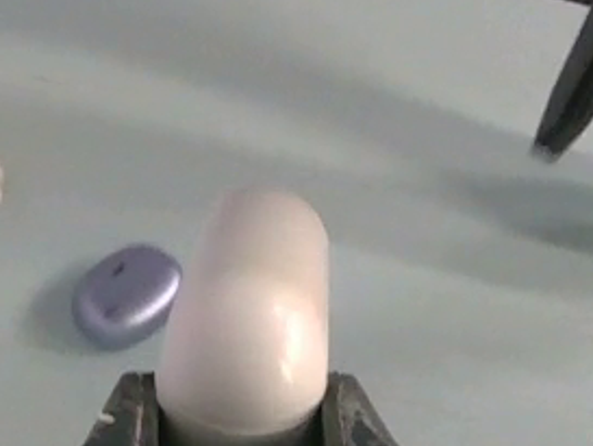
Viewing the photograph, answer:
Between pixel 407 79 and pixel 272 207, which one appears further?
pixel 407 79

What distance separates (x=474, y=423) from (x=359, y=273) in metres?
0.11

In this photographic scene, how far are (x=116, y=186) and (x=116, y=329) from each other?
11.8cm

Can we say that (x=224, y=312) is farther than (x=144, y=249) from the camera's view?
No

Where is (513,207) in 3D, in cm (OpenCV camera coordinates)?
(14.2, -0.9, 62.3)

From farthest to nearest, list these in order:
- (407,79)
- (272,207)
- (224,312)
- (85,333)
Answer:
(407,79)
(85,333)
(272,207)
(224,312)

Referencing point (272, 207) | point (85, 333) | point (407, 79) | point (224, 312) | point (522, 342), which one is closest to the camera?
point (224, 312)

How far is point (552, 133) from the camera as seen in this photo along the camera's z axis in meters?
0.17

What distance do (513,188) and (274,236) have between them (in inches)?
20.09

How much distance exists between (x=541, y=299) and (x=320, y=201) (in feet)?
0.49

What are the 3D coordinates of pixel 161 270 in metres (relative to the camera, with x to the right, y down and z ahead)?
(-0.072, 0.026, 0.493)

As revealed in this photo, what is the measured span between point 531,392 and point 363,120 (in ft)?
0.73

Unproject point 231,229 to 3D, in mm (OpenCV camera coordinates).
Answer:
(-11, 1, 150)

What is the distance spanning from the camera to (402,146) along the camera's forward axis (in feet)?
2.09

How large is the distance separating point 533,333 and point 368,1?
1.030 ft

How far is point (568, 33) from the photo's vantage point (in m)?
0.77

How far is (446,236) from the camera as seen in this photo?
592 millimetres

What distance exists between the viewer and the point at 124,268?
48.8 cm

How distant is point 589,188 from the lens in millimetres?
653

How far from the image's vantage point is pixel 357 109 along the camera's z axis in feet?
2.14

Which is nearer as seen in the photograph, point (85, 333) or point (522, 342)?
point (85, 333)

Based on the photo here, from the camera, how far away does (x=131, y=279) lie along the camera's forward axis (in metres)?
0.48

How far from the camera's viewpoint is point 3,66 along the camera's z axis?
609 mm
